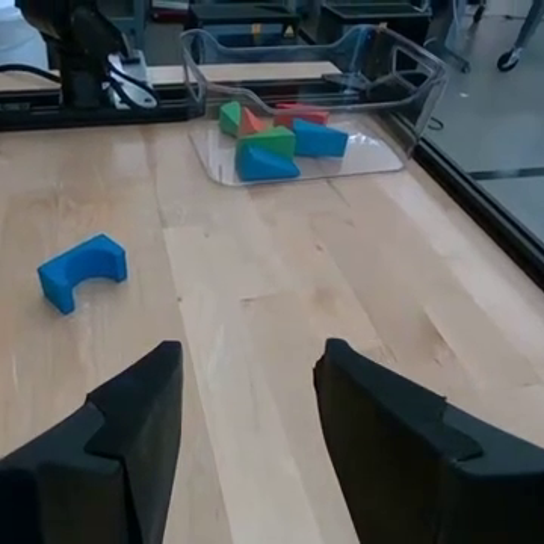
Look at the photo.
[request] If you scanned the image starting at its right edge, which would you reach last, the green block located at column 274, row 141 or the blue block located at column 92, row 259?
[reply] The blue block
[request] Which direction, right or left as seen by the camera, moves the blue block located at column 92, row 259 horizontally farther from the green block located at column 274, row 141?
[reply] Left
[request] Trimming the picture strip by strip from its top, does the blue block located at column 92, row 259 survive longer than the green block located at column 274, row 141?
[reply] Yes
